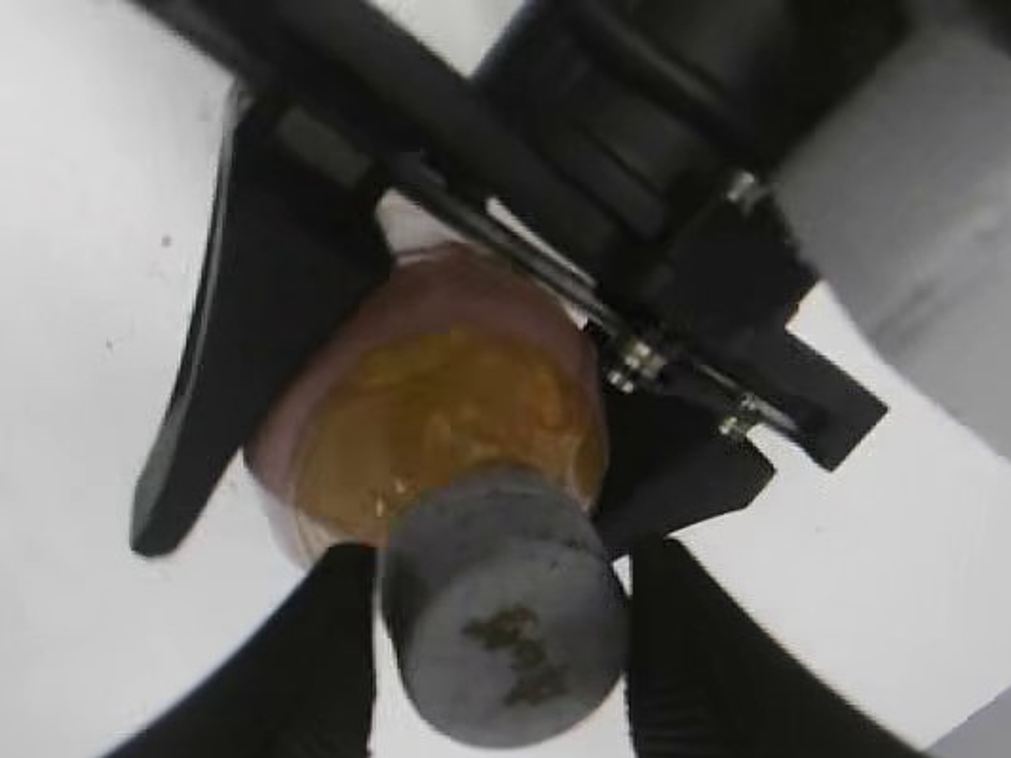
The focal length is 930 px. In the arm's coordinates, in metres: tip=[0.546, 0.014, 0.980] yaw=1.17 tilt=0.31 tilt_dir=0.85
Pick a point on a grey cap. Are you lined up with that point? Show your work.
Grey cap: pixel (506, 618)
Spot straight below the gripper: (506, 616)
Error right in the image ~ -0.005 m
Error up in the image ~ 0.013 m
Image right, in the arm's axes = (cos(yaw), sin(yaw)) = (cos(1.17), sin(1.17)) = (0.390, 0.921)
Image up, in the arm's axes = (-sin(yaw), cos(yaw)) = (-0.921, 0.390)
Move = error right * image right + error up * image up = -0.005 * (0.390, 0.921) + 0.013 * (-0.921, 0.390) = (-0.014, 0.000) m
New position = tip + move = (0.546, 0.014) + (-0.014, 0.000) = (0.532, 0.014) m
Length of the move = sqrt((-0.014)**2 + 0.000**2) = 0.014 m
Lined up (within 0.02 m)? 0.014 < 0.02, so yes
